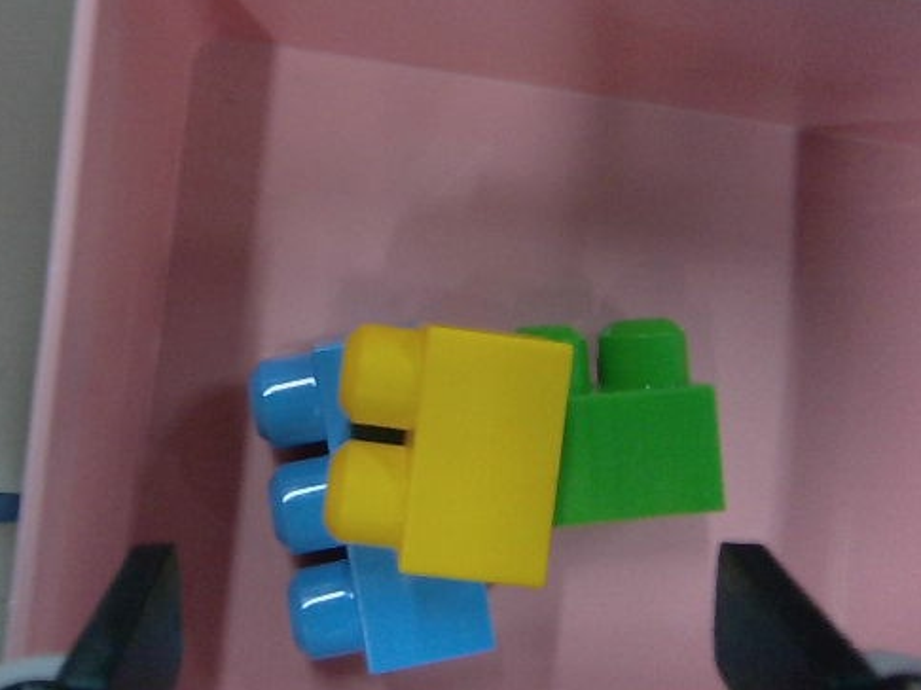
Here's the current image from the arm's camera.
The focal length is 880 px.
The yellow block at pixel 463,497 measures six centimetres across.
Measured from the camera, the yellow block at pixel 463,497 is twenty-three centimetres away.
